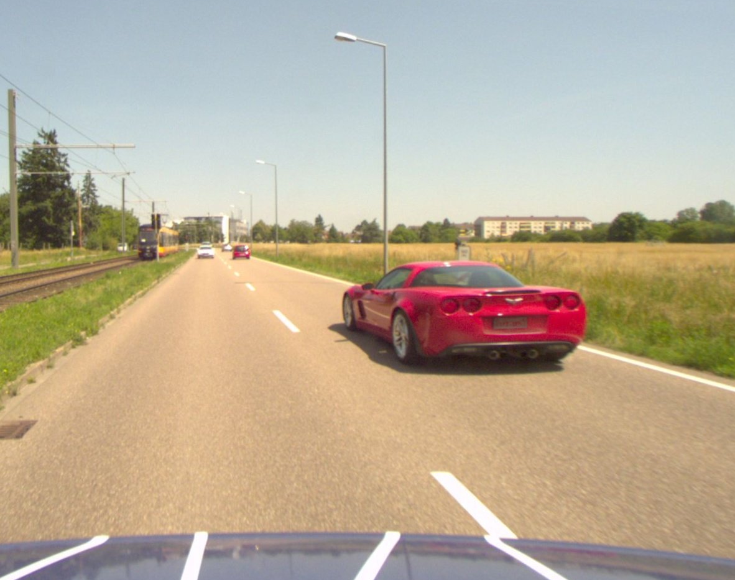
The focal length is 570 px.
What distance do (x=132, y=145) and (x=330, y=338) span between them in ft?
86.4

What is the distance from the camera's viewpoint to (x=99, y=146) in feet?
98.6

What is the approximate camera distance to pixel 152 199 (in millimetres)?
73232

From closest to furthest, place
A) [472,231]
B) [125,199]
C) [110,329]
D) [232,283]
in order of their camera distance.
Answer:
[110,329], [472,231], [232,283], [125,199]

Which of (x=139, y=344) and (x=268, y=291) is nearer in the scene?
(x=139, y=344)

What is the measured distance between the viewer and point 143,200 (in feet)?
239

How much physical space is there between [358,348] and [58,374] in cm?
440

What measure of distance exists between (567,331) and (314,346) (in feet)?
14.3

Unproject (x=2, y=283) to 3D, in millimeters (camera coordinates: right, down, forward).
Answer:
(-16155, -164, 21963)

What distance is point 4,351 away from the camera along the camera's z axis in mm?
6751

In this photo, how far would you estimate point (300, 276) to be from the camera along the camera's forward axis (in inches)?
1036

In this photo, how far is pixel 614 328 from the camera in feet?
18.2

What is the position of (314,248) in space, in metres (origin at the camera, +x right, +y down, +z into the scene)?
(-4.42, -3.24, 44.10)

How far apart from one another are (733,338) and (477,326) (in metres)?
4.91

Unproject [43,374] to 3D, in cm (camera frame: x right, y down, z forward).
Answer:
(-400, 109, 633)

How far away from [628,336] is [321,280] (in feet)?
59.8

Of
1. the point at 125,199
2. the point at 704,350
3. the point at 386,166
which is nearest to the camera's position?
the point at 704,350

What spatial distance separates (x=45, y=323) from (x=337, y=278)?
622 inches

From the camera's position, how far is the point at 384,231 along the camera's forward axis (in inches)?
799

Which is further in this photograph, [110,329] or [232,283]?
[232,283]

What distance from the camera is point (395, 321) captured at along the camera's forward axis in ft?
24.6

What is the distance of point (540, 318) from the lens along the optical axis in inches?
219

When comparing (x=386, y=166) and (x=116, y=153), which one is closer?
(x=386, y=166)
